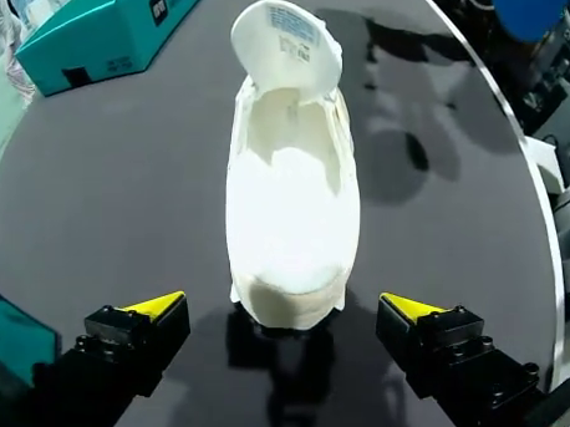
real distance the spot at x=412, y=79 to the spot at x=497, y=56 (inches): 95.6
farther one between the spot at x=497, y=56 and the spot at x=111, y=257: spot at x=497, y=56
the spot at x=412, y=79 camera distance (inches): 12.7
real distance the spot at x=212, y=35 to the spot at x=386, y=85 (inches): 12.0
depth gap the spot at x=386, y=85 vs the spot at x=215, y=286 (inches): 3.8
